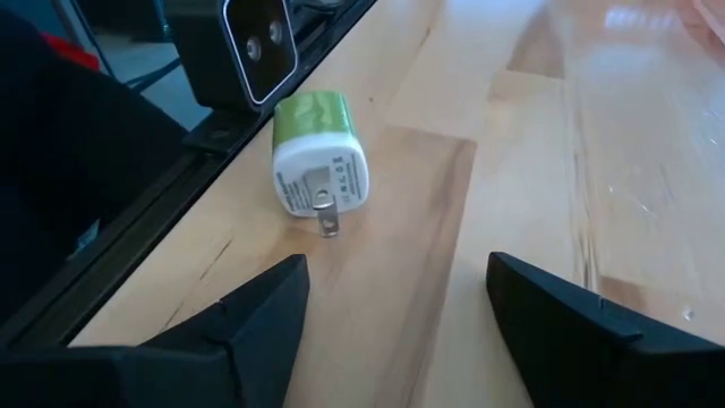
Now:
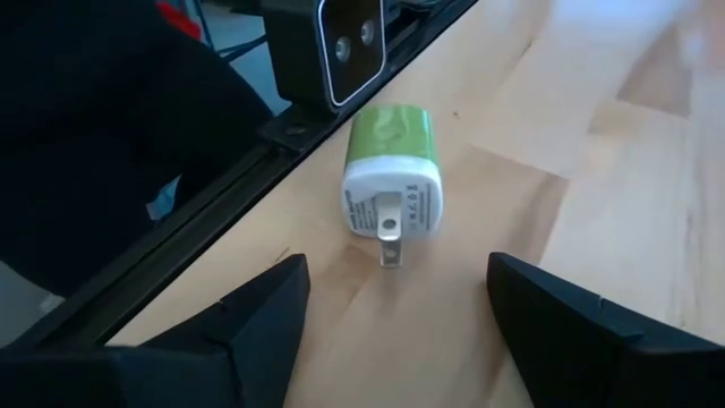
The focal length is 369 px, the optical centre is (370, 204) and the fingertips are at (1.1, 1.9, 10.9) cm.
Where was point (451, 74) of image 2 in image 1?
[361, 66]
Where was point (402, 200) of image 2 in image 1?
[331, 173]
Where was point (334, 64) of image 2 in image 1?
[248, 64]
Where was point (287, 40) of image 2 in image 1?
[197, 46]
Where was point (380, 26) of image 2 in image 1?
[286, 25]
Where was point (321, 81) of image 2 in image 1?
[237, 81]
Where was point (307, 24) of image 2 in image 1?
[214, 26]
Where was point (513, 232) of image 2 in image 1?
[435, 195]
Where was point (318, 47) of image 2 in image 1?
[229, 47]
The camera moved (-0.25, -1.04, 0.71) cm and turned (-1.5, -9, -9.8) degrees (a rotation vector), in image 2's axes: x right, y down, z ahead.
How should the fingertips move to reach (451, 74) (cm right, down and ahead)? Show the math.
Match in image 1: (361, 66)
Lens distortion: small
With the camera's turn undone = (361, 66) rotated by (1.5, 9, 9.8) degrees = (444, 58)
Parallax in y = 58 - 74 = -16 px
Pixels from centre = 58 - 204 = -146 px
Depth = (focal length * move down - pixels from centre * move ahead) / parallax = (369 * (-1.04) - (-146) * 0.71) / (-16) = (-383.76 - (-103.66)) / (-16) = -280.1 / (-16) = 17.5 cm
Right of the camera = (x - centre x) * depth / focal length = (451 - 370) * 17.5 / 369 = 3.8 cm
Down from the camera = (y - centre y) * depth / focal length = (74 - 204) * 17.5 / 369 = -6.2 cm
Offset = (right, down, depth) - fingertips = (3.8, -6.2, 17.5) - (1.1, 1.9, 10.9) = (2.7, -8.1, 6.6) cm
Between the fingers? no
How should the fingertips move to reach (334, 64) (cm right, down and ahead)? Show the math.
Match in image 1: (248, 64)
Lens distortion: small
With the camera's turn undone = (248, 64) rotated by (1.5, 9, 9.8) degrees = (334, 44)
Parallax in y = 44 - 64 = -20 px
Pixels from centre = 44 - 204 = -160 px
Depth = (focal length * move down - pixels from centre * move ahead) / parallax = (369 * (-1.04) - (-160) * 0.71) / (-20) = (-383.76 - (-113.6)) / (-20) = -270.16 / (-20) = 13.5 cm
Right of the camera = (x - centre x) * depth / focal length = (334 - 370) * 13.5 / 369 = -1.3 cm
Down from the camera = (y - centre y) * depth / focal length = (64 - 204) * 13.5 / 369 = -5.1 cm
Offset = (right, down, depth) - fingertips = (-1.3, -5.1, 13.5) - (1.1, 1.9, 10.9) = (-2.4, -7.0, 2.6) cm
Between the fingers? no
